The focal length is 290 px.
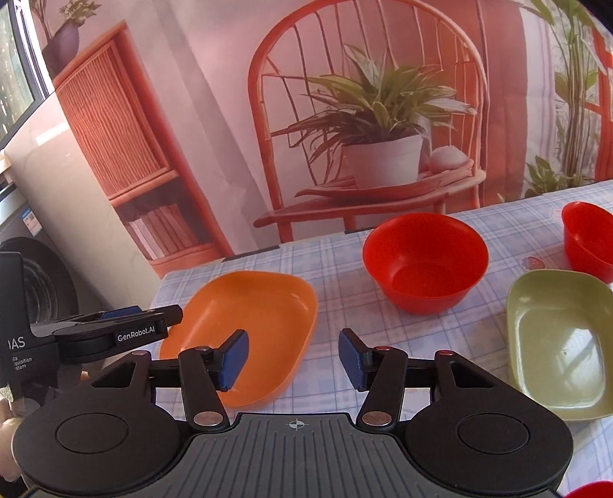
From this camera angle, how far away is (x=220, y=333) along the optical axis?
0.284 metres

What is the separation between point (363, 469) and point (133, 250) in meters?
1.093

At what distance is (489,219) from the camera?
1.013 feet

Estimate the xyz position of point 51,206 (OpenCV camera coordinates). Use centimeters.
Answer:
(-93.8, -23.5, 78.9)

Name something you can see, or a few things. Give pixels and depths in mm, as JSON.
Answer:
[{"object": "printed backdrop", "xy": [215, 96], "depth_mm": 364}]

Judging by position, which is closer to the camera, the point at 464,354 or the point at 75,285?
the point at 464,354

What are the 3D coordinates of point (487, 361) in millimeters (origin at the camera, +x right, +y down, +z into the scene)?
(159, 77, 186)

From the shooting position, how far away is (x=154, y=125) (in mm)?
380

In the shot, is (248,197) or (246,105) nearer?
(246,105)

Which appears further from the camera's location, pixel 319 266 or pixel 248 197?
pixel 248 197

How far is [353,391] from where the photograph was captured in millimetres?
210

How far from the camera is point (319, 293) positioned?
11.82 inches

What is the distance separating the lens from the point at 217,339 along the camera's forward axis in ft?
0.915

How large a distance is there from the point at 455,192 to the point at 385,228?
0.317 m

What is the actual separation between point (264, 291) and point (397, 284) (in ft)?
0.448

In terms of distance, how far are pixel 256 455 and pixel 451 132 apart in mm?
525

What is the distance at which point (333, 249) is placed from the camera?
1.151 ft

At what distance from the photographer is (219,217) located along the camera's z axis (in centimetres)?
50.4
